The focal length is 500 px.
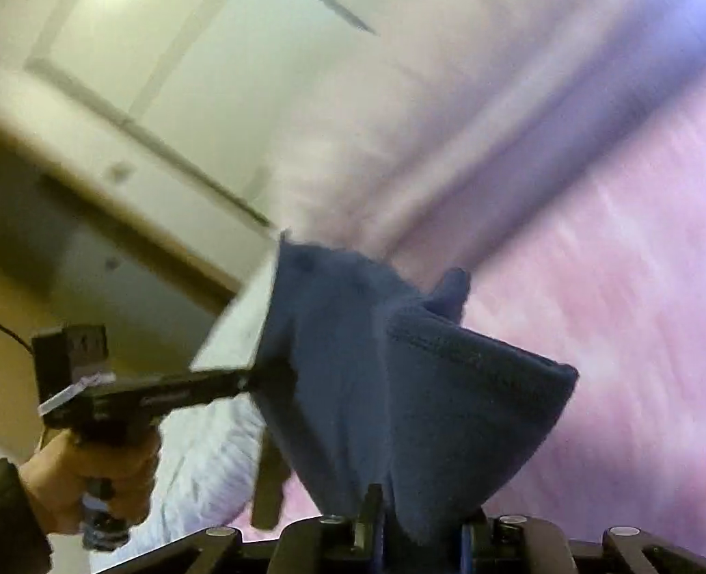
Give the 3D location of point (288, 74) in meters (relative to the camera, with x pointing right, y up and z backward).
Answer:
(-0.314, 0.994, -2.230)

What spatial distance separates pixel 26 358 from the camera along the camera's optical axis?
2.060 meters

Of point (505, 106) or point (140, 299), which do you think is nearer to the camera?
point (505, 106)

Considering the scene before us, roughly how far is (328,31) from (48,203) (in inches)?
70.60

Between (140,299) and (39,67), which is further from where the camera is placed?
(140,299)

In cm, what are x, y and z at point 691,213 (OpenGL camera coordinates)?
(31.8, 8.4, -41.0)

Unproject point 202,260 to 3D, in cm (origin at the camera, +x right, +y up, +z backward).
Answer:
(-66.6, 13.2, -221.3)

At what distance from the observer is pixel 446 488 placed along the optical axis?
10.0cm

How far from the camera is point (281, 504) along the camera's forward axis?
711mm

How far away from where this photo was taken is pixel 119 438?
0.343 meters

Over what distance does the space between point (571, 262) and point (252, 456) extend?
1.924 feet

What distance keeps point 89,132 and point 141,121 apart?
27.4 cm

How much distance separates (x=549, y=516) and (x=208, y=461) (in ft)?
2.200

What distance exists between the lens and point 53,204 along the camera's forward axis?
2.585 metres

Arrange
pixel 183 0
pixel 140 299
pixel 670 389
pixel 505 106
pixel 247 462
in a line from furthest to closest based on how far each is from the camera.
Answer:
pixel 140 299 → pixel 183 0 → pixel 247 462 → pixel 505 106 → pixel 670 389

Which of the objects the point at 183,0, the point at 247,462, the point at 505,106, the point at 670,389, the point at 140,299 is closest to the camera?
the point at 670,389

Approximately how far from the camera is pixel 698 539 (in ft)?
0.774

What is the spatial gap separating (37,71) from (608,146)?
8.744ft

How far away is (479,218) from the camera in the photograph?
0.623m

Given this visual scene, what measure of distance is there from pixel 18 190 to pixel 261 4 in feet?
5.550

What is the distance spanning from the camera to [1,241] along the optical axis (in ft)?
8.528

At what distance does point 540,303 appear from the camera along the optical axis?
51.9 centimetres
